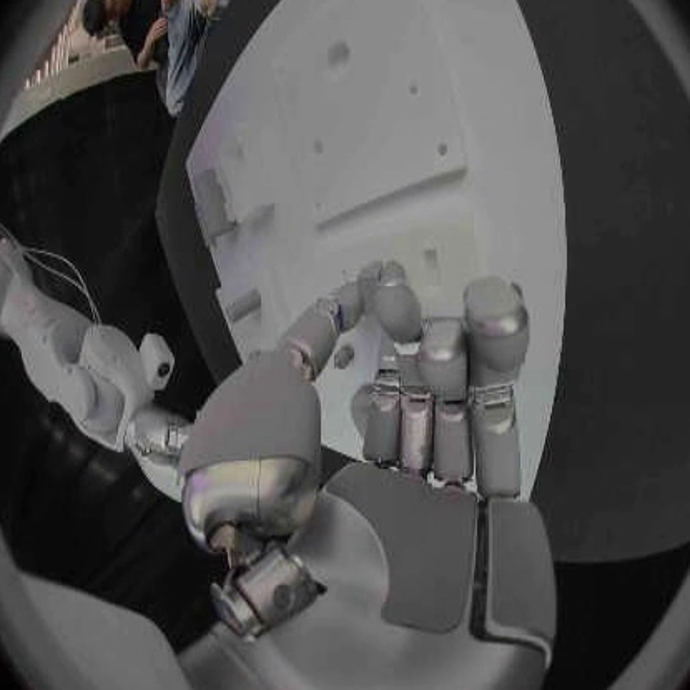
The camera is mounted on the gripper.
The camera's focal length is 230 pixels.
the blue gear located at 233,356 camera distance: Blue gear not visible
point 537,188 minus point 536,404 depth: -41 mm
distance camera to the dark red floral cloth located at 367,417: Not in view
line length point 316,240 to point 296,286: 45 mm
